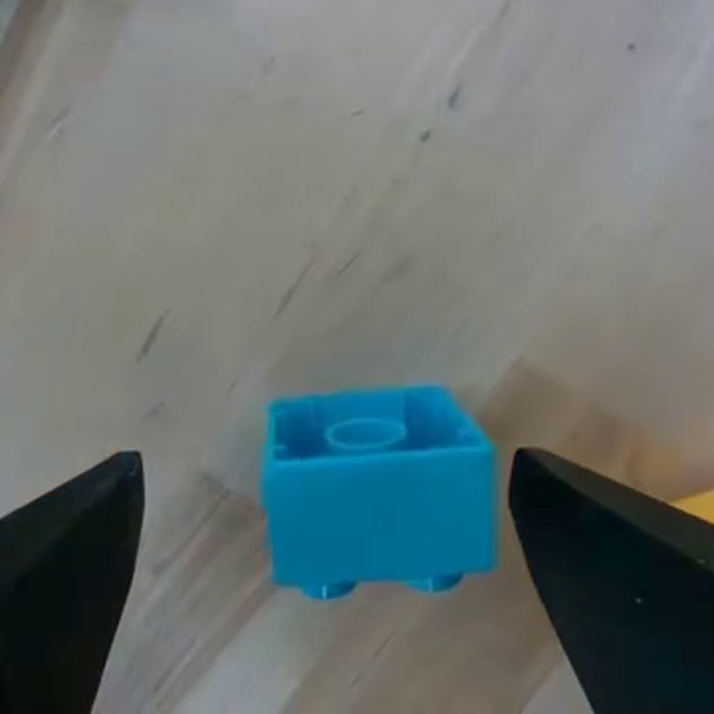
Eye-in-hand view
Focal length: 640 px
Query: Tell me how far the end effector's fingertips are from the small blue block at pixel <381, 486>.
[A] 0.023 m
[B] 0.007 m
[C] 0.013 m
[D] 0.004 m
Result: [A]
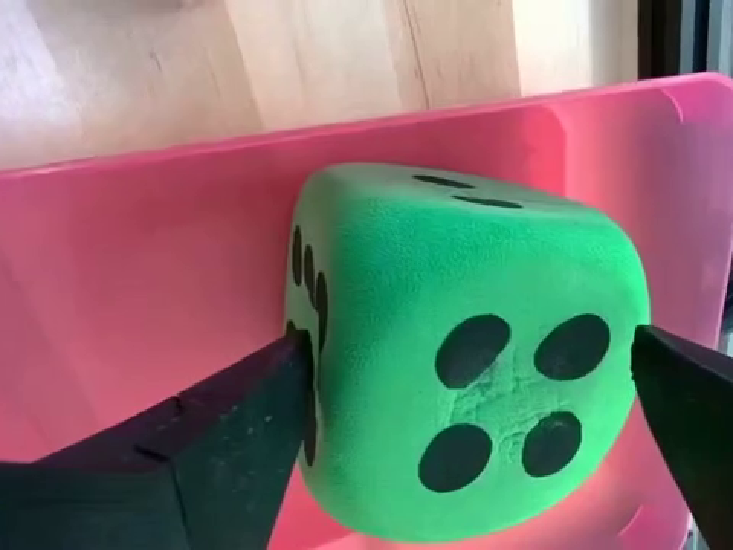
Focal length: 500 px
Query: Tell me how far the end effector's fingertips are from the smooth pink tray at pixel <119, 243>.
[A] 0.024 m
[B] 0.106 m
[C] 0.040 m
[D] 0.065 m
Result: [B]
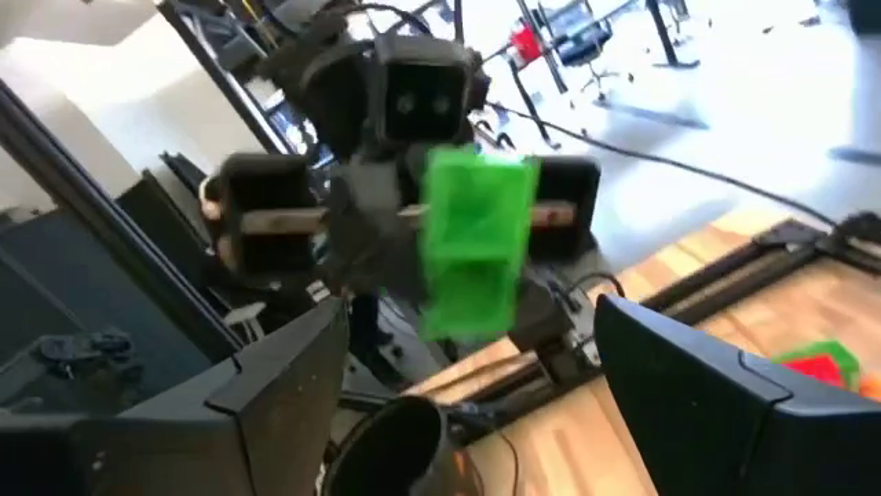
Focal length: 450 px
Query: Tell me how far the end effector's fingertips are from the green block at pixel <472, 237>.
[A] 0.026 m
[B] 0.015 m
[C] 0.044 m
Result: [C]
